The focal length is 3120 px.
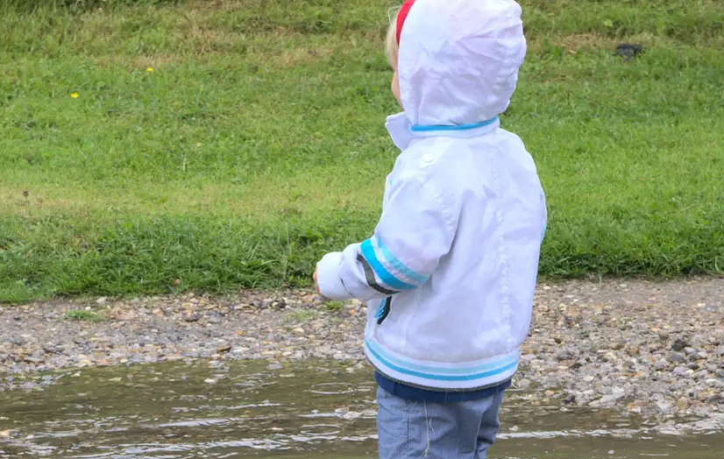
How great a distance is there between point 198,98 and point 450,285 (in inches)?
547

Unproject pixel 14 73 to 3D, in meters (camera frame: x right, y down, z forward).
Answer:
(-2.43, -1.09, 21.84)

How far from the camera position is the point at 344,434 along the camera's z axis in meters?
11.0

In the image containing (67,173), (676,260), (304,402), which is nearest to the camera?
(304,402)

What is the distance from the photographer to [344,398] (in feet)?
39.0

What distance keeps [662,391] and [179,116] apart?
8.93 m

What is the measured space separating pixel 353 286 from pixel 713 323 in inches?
259

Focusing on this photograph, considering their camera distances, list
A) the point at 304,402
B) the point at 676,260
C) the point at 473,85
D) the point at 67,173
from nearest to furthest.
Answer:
the point at 473,85 < the point at 304,402 < the point at 676,260 < the point at 67,173

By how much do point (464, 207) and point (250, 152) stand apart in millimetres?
12069

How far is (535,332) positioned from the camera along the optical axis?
13.6m

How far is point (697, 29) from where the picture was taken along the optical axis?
22.8m

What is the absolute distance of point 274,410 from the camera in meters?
11.6

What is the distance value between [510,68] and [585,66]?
47.6ft

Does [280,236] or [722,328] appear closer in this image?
[722,328]

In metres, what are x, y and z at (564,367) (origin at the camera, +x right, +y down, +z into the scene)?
(0.81, 0.55, 12.54)

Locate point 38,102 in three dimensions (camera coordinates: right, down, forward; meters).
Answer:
(-2.16, -0.85, 20.81)

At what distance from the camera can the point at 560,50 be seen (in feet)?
73.1

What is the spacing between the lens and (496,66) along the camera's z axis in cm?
727

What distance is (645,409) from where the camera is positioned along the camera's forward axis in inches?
452

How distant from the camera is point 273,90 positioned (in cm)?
2126

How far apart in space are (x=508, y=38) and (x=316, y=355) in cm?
598

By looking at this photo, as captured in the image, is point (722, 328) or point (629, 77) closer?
point (722, 328)
